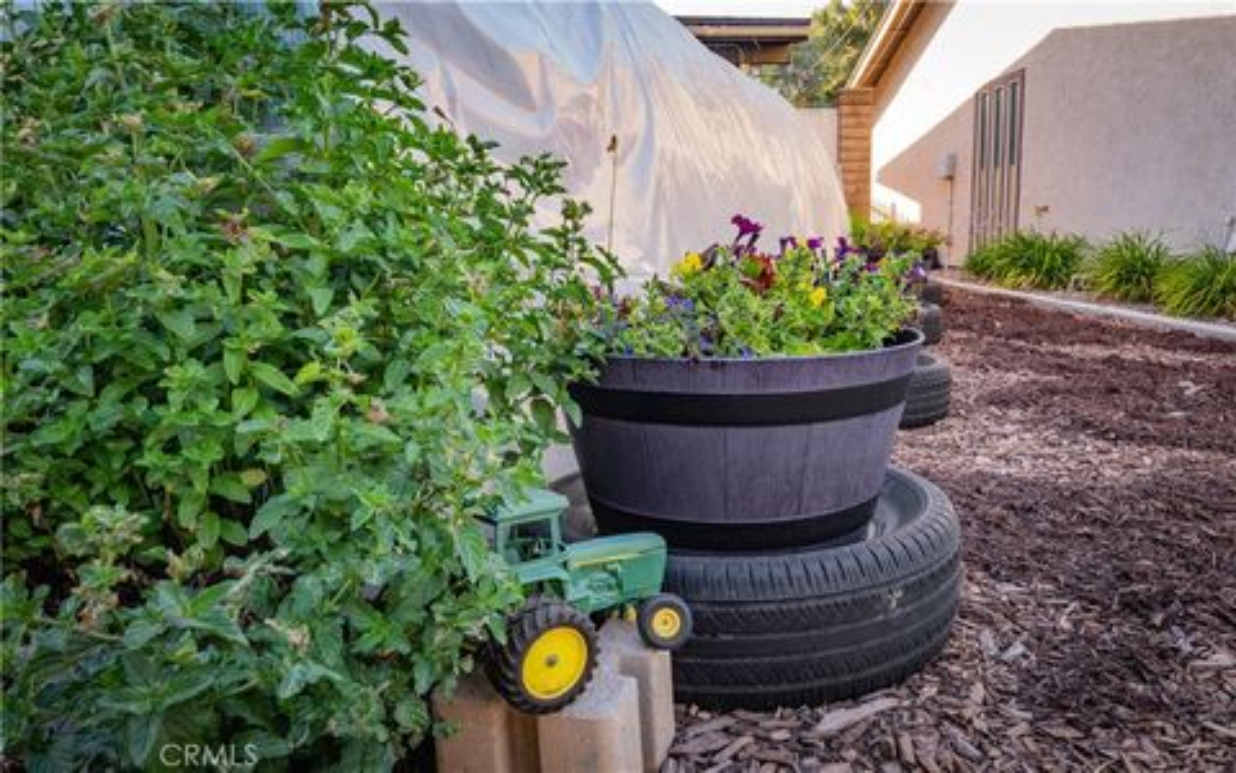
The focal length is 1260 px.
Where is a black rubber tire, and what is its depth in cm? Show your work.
Location: (822, 609)
Edges: (675, 668), (959, 555)
Span in pixels = √((959 − 675)² + (668 − 555)²) = 306 px
Actual span ≈ 44.1 cm
Depth = focal length × actual span / span in pixels = 1260 × 44.1 / 306 = 181.6 cm
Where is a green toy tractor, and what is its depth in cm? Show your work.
Location: (572, 601)
Edges: (518, 707), (606, 537)
Span in pixels = √((606 − 518)² + (707 − 537)²) = 191 px
Actual span ≈ 25.0 cm
Depth = focal length × actual span / span in pixels = 1260 × 25.0 / 191 = 164.9 cm
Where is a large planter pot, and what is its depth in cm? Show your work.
Location: (742, 444)
Edges: (580, 462), (897, 423)
Span in pixels = √((897 − 580)² + (462 − 423)²) = 319 px
Actual span ≈ 46.9 cm
Depth = focal length × actual span / span in pixels = 1260 × 46.9 / 319 = 185.2 cm
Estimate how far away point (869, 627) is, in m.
1.835
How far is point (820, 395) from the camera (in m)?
1.808
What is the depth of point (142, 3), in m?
1.683
